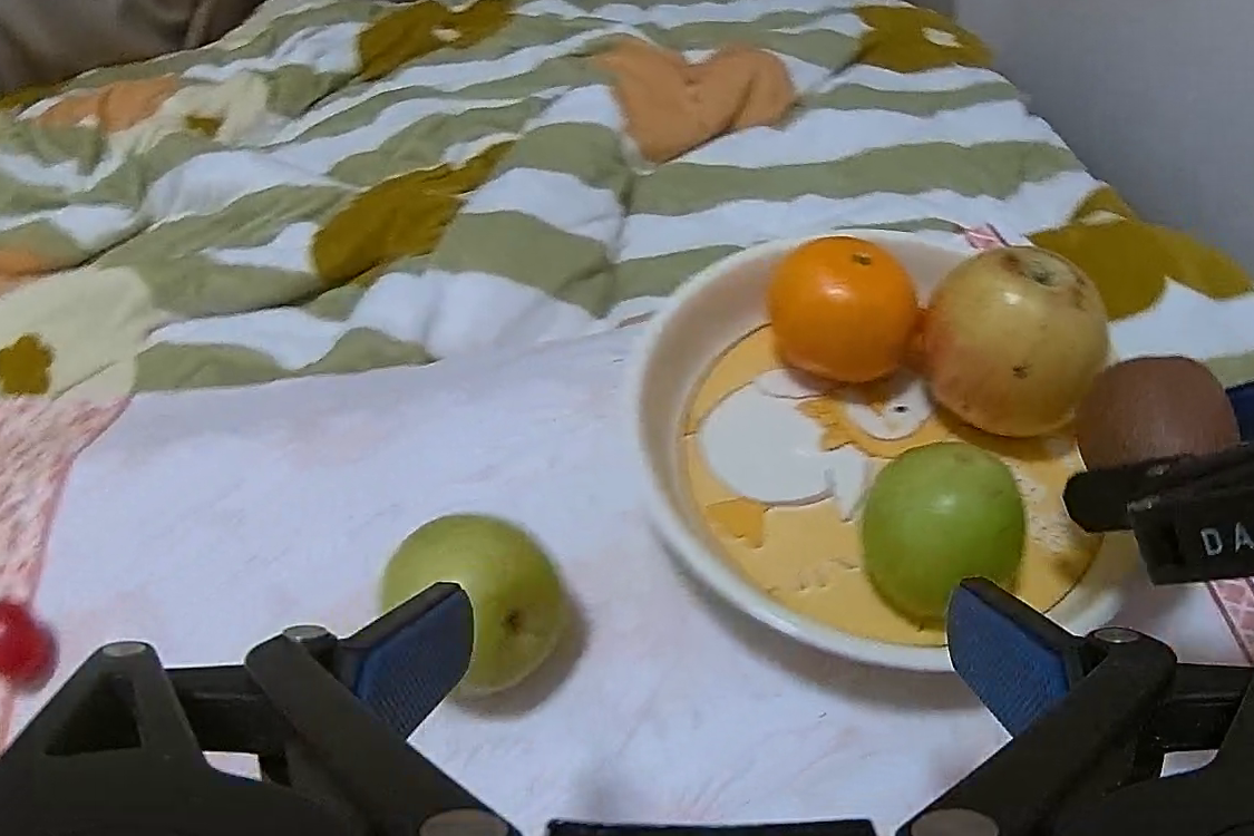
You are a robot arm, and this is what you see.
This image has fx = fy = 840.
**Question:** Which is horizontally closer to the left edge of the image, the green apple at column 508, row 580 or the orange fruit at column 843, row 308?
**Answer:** the green apple

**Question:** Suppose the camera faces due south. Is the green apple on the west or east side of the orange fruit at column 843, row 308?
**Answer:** east

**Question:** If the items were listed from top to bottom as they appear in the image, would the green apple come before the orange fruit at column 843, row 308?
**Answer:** no

